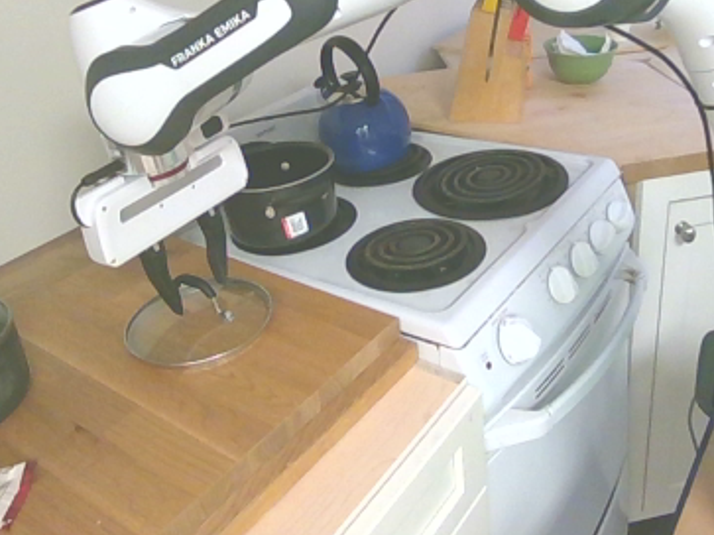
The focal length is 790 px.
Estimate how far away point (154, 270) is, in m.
0.847
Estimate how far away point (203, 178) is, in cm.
87.6
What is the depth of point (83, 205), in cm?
77.9
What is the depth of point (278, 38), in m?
0.628
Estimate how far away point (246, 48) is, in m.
0.635
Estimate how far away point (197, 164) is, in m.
0.871
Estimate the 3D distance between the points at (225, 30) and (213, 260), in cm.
37.4
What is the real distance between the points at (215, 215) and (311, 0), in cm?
37.4
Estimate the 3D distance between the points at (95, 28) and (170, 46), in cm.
14.8
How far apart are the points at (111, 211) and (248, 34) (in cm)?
27.7
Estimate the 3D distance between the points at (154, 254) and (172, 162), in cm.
10.7
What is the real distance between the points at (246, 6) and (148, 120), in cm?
13.5
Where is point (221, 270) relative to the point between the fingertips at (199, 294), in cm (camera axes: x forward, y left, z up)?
0.9, -2.3, 2.6
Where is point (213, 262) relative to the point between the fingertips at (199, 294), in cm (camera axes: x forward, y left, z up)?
1.2, -1.3, 3.5
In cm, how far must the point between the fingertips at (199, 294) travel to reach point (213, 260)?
4.1
